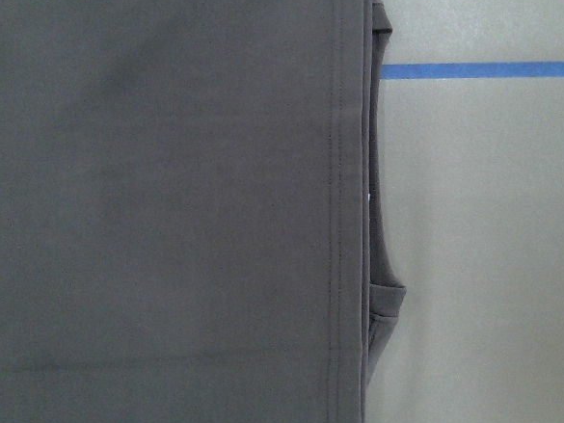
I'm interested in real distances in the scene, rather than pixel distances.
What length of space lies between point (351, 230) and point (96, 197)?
6.76 inches

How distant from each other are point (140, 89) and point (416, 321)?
0.238 metres

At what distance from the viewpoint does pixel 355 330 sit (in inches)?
10.72

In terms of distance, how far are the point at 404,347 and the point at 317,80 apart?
180 millimetres

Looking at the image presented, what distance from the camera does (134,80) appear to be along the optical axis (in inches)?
12.14

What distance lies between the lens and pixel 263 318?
0.926 ft

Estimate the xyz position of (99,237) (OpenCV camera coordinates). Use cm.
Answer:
(-12.2, 1.7, 30.1)

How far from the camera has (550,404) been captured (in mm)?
263

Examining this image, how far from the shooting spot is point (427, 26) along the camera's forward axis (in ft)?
0.956

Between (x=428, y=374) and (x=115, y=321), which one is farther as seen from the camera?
(x=115, y=321)

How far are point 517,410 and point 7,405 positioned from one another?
12.84 inches

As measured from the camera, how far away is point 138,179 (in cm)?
30.2

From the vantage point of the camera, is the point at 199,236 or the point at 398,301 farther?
the point at 199,236

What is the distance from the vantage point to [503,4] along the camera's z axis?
0.287m

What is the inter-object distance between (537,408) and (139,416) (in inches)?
9.73

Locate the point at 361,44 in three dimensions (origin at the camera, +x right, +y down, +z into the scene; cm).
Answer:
(5.2, -10.9, 29.2)

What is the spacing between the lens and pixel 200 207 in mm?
295

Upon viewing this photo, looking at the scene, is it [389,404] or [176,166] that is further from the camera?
[176,166]

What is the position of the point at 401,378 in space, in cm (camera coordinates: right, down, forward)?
(7.4, 10.4, 27.4)

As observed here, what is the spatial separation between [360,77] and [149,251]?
179 mm

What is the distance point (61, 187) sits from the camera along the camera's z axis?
30.7 centimetres
